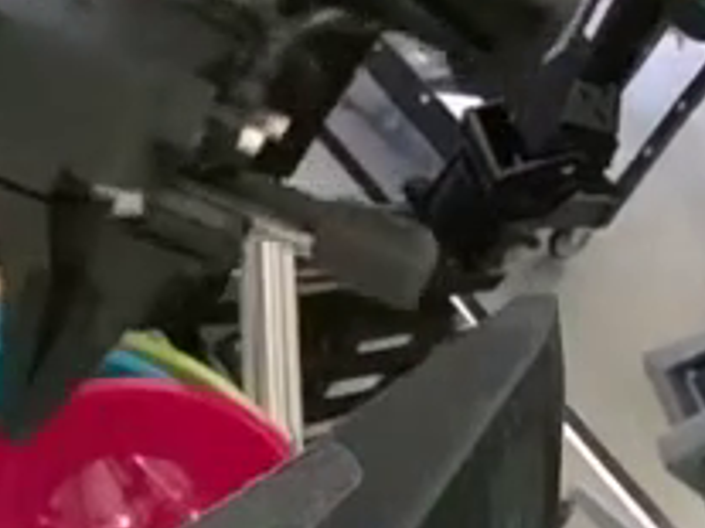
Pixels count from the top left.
What distance separates the spot at (345, 349) from the camera? Tell me briefly. The spot at (345, 349) sits about 0.65 m away.
How much greater is the camera distance to the spot at (175, 512) than to the spot at (185, 8)? Tell me briefly. Around 0.15 m, I think.
Find the depth of the spot at (93, 492). Tell me briefly. The spot at (93, 492) sits about 0.40 m away.
Say the depth of the spot at (195, 492). Tell me briefly. 0.42 m from the camera.
How far is the spot at (42, 175) from me, looking through this camera? Tell me briefly. Its depth is about 0.25 m.
